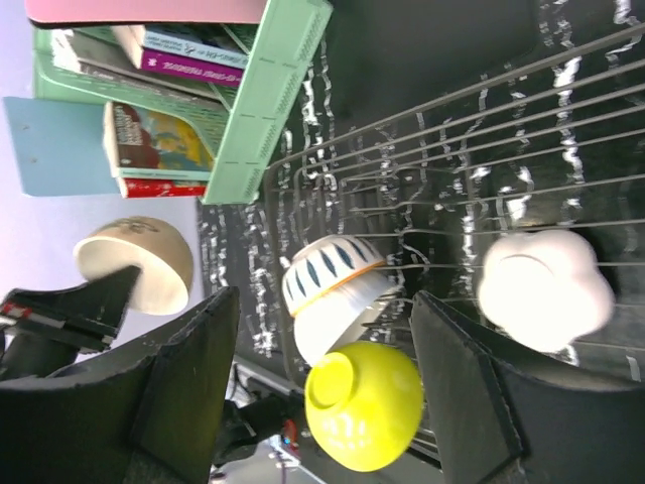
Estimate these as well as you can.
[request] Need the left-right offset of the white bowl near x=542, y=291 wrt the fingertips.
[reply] right 15.6 cm
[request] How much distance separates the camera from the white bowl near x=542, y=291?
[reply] 27.9 cm
